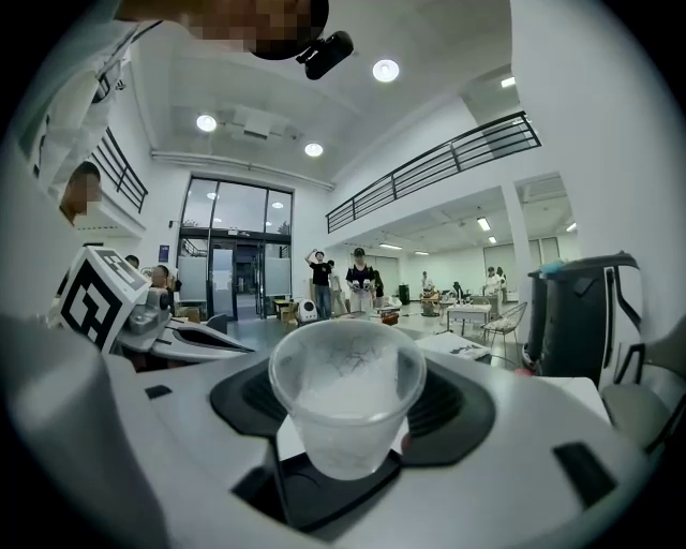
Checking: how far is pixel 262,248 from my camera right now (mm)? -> Around 4875 millimeters.
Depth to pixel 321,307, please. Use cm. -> Depth: 352.0 centimeters.
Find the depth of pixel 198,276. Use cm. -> Somewhere near 364.2 centimeters.
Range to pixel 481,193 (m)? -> 2.018 meters, roughly.
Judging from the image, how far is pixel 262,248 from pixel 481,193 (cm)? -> Roughly 576.5 centimeters.
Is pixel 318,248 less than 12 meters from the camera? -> Yep.
